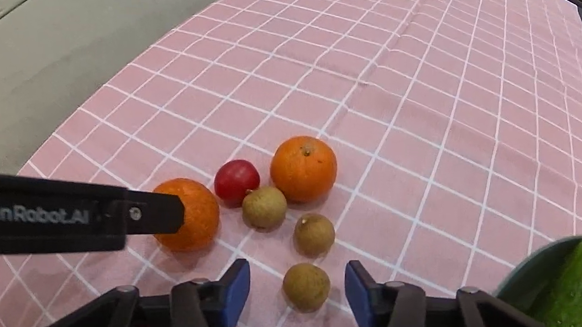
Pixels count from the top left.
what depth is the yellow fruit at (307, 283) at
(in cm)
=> 18.1
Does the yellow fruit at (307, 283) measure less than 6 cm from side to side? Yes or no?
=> yes
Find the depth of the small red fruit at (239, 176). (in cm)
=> 21.9
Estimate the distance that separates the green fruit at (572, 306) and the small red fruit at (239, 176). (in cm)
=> 20.2
